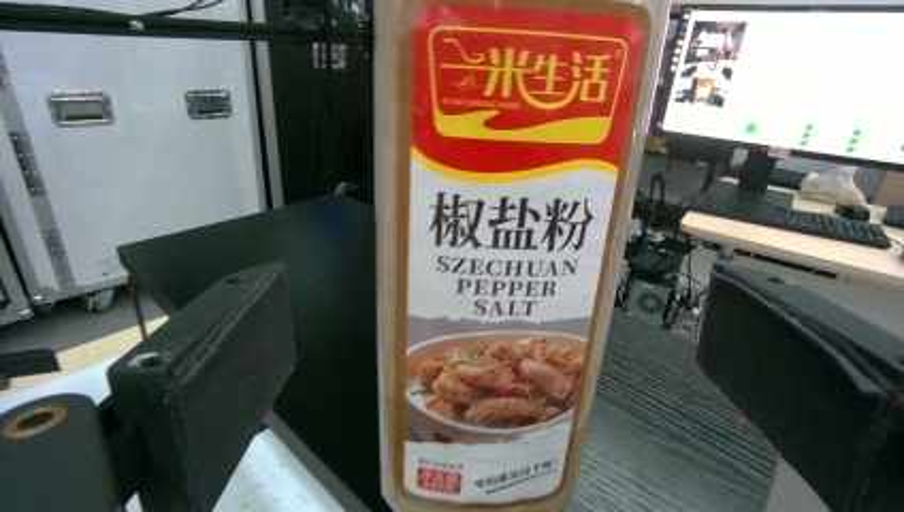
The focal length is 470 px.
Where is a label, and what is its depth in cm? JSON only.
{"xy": [525, 77], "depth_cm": 10.4}
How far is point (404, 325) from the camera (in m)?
0.128
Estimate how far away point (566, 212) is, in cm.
11.6
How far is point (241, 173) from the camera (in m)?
1.921
